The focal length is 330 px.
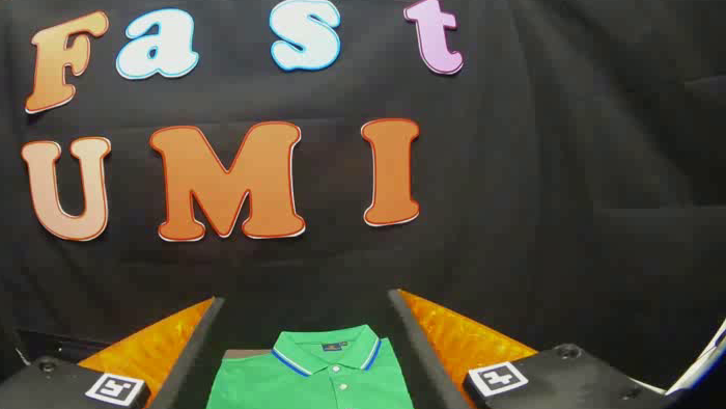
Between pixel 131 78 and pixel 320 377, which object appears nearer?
pixel 320 377

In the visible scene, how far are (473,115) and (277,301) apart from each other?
0.781 metres

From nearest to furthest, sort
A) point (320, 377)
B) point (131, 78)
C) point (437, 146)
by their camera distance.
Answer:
point (320, 377) → point (131, 78) → point (437, 146)

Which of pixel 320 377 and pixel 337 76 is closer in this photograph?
pixel 320 377

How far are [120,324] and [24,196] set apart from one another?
19.81 inches

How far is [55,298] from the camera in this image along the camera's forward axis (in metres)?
0.627

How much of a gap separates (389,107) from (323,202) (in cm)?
32.0

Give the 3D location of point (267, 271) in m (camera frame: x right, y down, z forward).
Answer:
(-0.228, 0.194, 0.785)

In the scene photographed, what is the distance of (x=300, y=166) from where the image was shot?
2.512 feet

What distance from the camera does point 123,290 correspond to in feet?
2.264

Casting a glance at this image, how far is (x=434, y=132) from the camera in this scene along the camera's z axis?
857mm

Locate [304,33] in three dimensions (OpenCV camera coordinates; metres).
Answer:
(-0.134, -0.487, 0.724)

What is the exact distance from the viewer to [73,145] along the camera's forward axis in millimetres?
591

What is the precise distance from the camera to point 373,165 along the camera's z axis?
817 millimetres

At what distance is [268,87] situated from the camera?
721 mm

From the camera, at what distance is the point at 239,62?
2.268 ft

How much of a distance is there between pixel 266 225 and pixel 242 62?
45.6 cm
